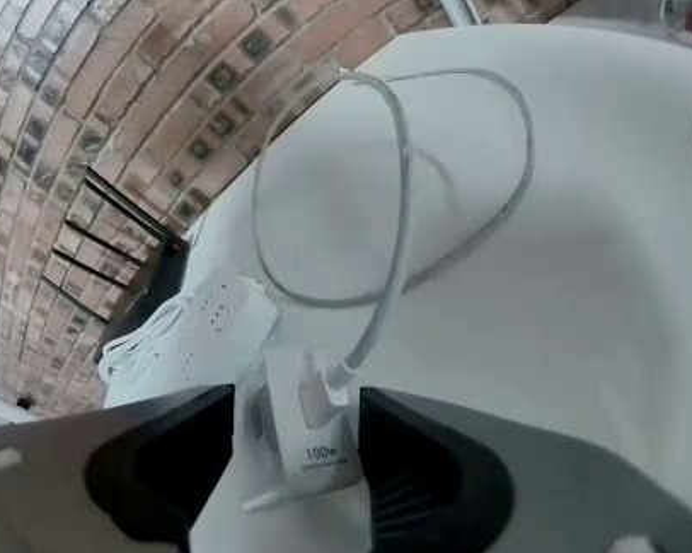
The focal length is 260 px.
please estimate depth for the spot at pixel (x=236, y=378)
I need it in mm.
160 mm
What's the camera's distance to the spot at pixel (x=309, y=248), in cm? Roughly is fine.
19 cm
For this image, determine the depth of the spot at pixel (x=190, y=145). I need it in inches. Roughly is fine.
15 in
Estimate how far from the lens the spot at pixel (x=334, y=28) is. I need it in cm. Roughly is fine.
33 cm
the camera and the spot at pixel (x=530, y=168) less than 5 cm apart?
no
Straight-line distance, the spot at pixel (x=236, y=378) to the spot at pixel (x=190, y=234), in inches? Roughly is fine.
16 in
